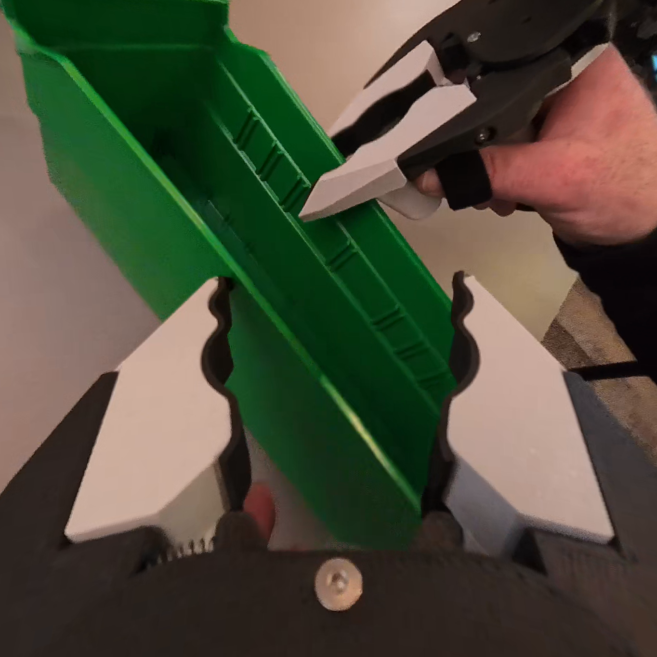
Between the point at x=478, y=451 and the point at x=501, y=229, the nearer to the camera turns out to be the point at x=478, y=451.
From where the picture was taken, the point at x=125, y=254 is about 8.0 inches away.
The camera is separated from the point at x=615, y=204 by 7.1 inches.
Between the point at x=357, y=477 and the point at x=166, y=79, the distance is 8.8 inches.
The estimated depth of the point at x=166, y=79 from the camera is 8.2 inches.
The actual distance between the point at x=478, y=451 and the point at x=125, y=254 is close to 7.7 inches.
